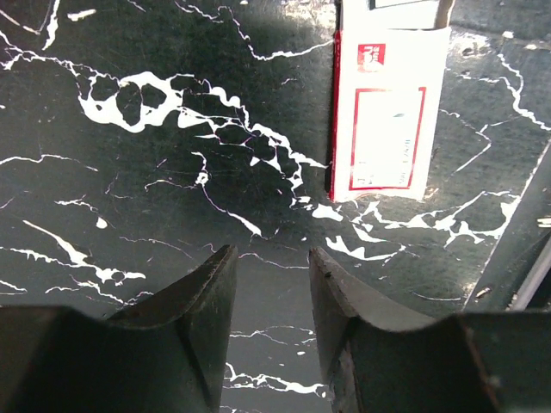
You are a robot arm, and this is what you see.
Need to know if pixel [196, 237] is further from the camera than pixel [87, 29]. Yes.
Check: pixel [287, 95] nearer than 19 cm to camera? Yes.
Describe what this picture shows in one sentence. Two dark gripper fingers reach over a black marble-patterned surface with white veins, where a white and red box-like item lies near the top.
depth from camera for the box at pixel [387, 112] 13.0 cm.
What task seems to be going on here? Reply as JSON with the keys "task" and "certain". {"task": "possibly approaching the white and red item to pick it up", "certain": false}
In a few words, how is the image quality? Fairly clear, slightly soft and grainy
